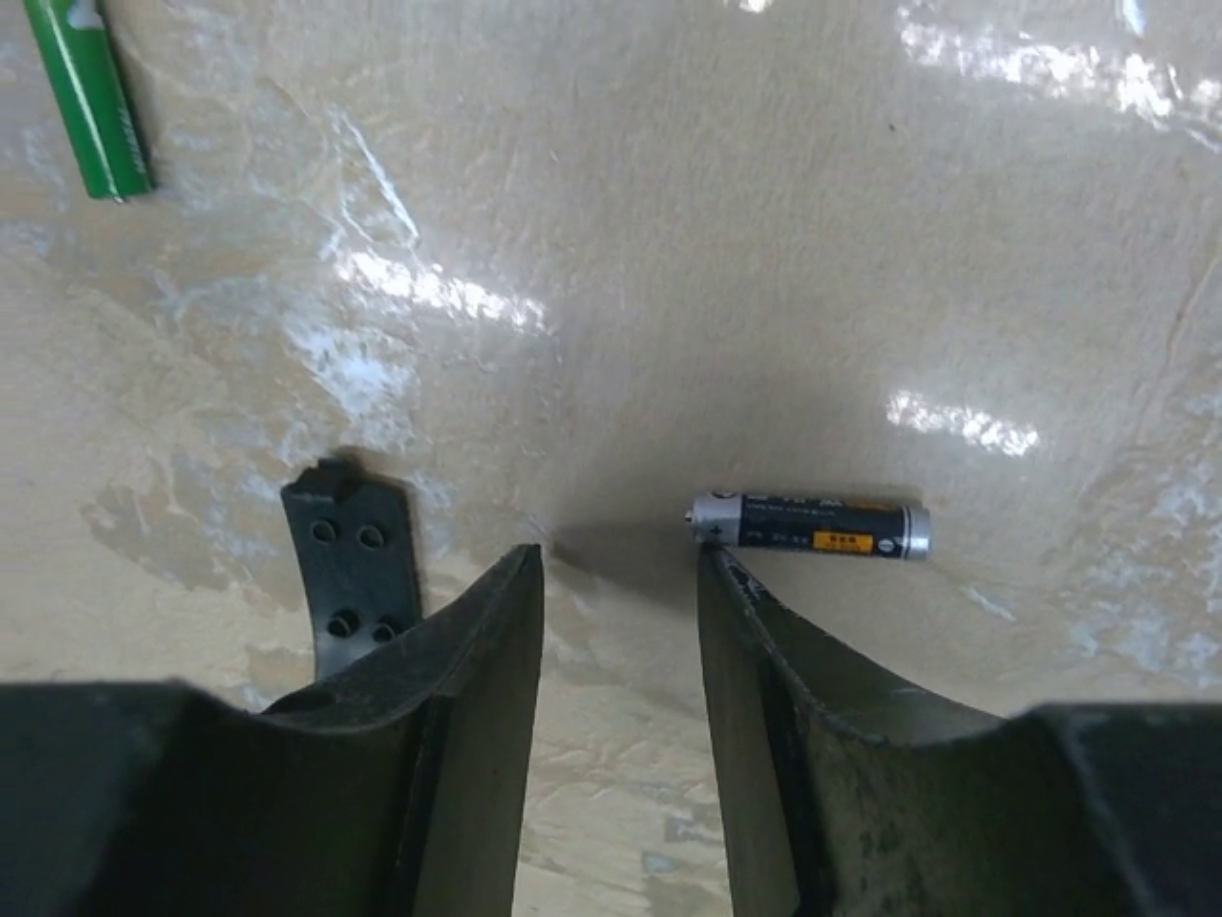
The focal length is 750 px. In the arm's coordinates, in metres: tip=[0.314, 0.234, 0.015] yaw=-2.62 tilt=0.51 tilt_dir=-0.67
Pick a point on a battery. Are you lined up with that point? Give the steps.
Battery: pixel (739, 520)
Going straight down, the gripper lands at: (624, 548)
Error right in the image ~ 0.024 m
Error up in the image ~ 0.012 m
Image right, in the arm's axes = (cos(yaw), sin(yaw)) = (cos(-2.62), sin(-2.62)) = (-0.867, -0.498)
Image up, in the arm's axes = (-sin(yaw), cos(yaw)) = (0.498, -0.867)
Move = error right * image right + error up * image up = 0.024 * (-0.867, -0.498) + 0.012 * (0.498, -0.867) = (-0.015, -0.022) m
Goal = tip + move = (0.314, 0.234) + (-0.015, -0.022) = (0.299, 0.212) m
Length of the move = sqrt((-0.015)**2 + (-0.022)**2) = 0.027 m
Lined up (within 0.02 m)? 0.027 >= 0.02, so no
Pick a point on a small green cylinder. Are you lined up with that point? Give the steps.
Small green cylinder: pixel (69, 29)
Going straight down, the gripper lands at: (624, 548)
Error right in the image ~ -0.088 m
Error up in the image ~ 0.094 m
Image right, in the arm's axes = (cos(yaw), sin(yaw)) = (cos(-2.62), sin(-2.62)) = (-0.867, -0.498)
Image up, in the arm's axes = (-sin(yaw), cos(yaw)) = (0.498, -0.867)
Move = error right * image right + error up * image up = -0.088 * (-0.867, -0.498) + 0.094 * (0.498, -0.867) = (0.123, -0.038) m
Goal = tip + move = (0.314, 0.234) + (0.123, -0.038) = (0.437, 0.196) m
Length of the move = sqrt(0.123**2 + (-0.038)**2) = 0.129 m
Lined up (within 0.02 m)? 0.129 >= 0.02, so no
